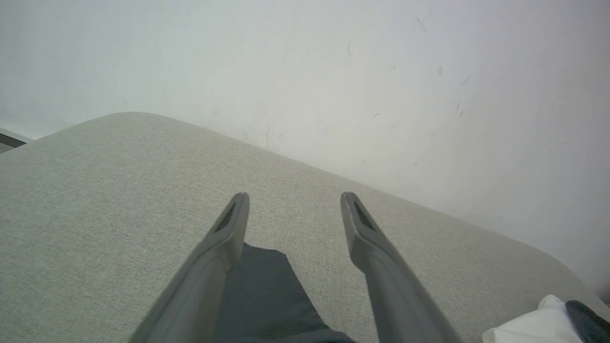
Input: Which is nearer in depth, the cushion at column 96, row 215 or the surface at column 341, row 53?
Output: cushion at column 96, row 215
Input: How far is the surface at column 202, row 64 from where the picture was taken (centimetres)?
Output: 54.5
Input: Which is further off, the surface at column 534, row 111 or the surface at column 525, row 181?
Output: surface at column 525, row 181
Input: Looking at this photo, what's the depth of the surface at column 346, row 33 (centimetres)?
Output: 48.1
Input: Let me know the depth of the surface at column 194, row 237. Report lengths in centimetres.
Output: 23.8
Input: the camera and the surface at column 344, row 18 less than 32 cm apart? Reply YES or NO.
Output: NO.
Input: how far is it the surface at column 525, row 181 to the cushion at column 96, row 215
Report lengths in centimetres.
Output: 87.8
